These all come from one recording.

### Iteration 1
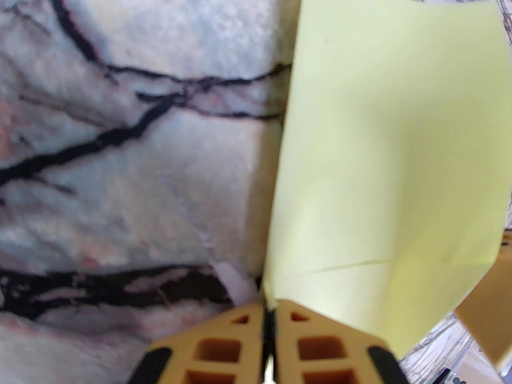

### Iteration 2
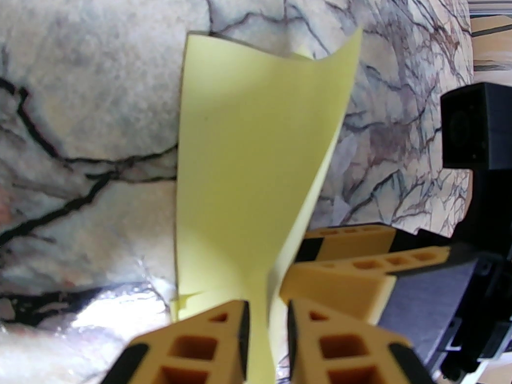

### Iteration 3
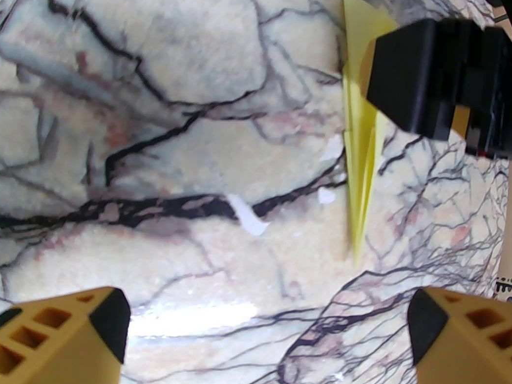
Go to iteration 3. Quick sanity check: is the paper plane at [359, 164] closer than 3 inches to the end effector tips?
No.

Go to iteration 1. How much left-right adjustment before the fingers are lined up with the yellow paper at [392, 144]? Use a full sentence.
Lining my fingers up with the yellow paper at [392, 144] takes a sideways move of 2.1 inches right.

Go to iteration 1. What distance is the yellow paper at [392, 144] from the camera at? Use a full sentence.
The image puts the yellow paper at [392, 144] at a depth of 4.6 inches.

